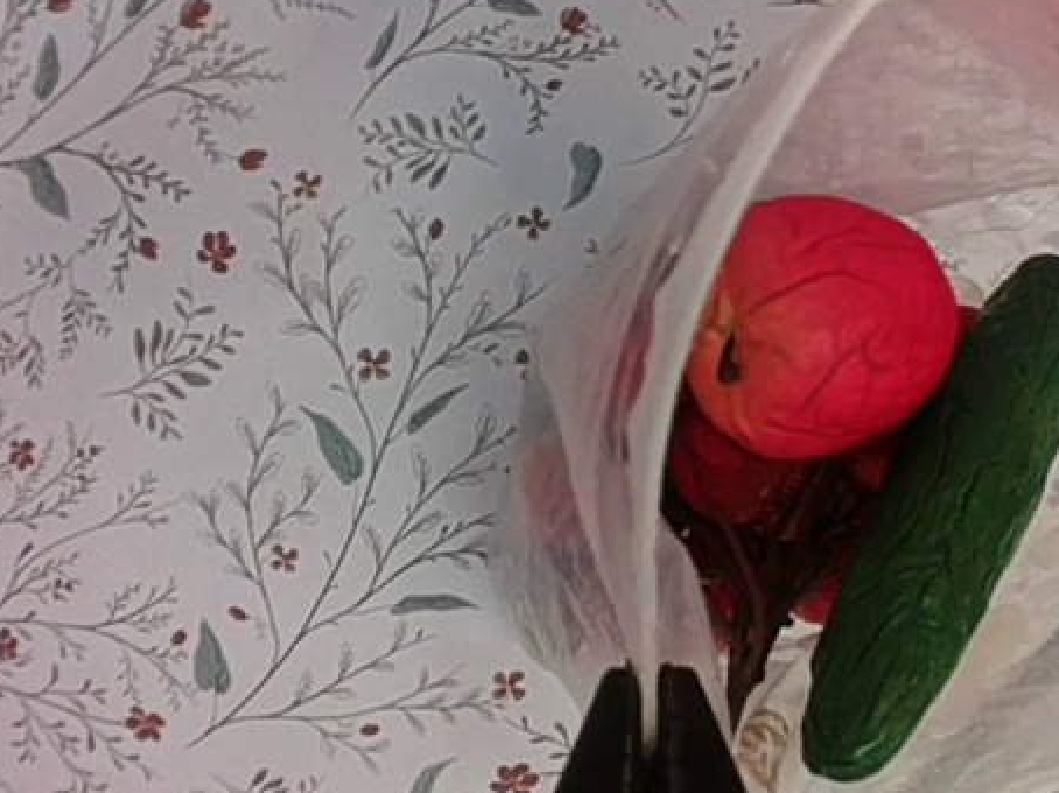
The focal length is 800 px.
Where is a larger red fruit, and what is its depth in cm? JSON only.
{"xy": [824, 341], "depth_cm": 16.3}
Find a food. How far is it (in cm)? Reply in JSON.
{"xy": [964, 486], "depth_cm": 16.5}
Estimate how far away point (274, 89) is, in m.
0.293
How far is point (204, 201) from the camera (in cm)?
28.4
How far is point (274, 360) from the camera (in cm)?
28.6
